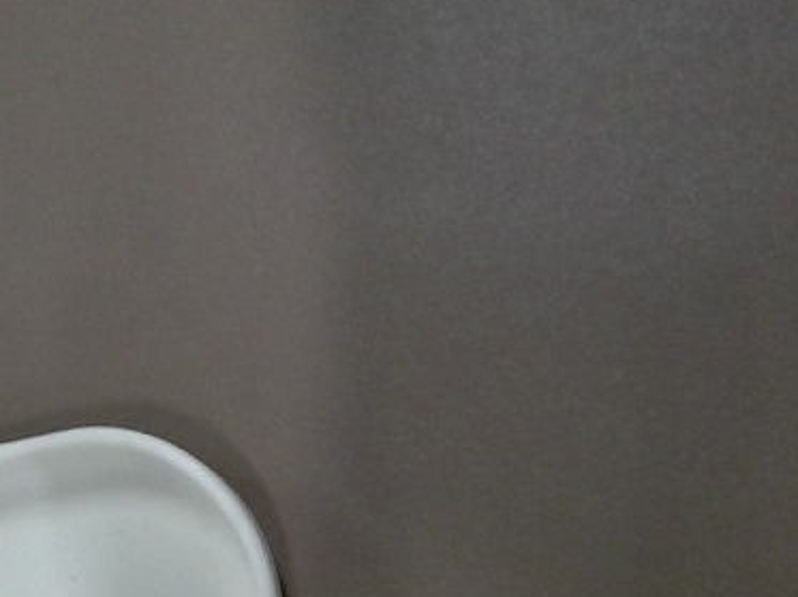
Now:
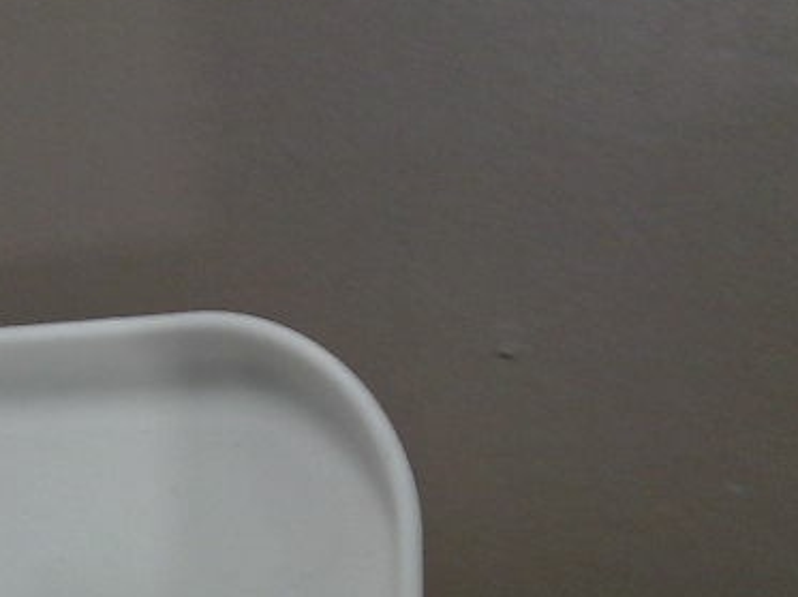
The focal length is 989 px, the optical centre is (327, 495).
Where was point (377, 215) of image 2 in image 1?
out of view
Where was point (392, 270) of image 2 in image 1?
out of view
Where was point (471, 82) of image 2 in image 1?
out of view
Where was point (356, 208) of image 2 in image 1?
out of view
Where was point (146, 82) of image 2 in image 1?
out of view
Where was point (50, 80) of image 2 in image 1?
out of view
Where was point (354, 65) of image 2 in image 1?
out of view
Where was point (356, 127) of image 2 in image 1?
out of view
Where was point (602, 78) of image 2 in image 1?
out of view
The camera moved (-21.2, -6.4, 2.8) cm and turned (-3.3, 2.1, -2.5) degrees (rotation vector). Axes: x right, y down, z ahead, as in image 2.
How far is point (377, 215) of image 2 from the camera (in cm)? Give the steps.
Match in image 1: out of view, so can't triangulate
Depth by eye ≈ 20.0 cm
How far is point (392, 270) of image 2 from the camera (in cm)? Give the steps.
Match in image 1: out of view, so can't triangulate
Depth by eye ≈ 20.0 cm
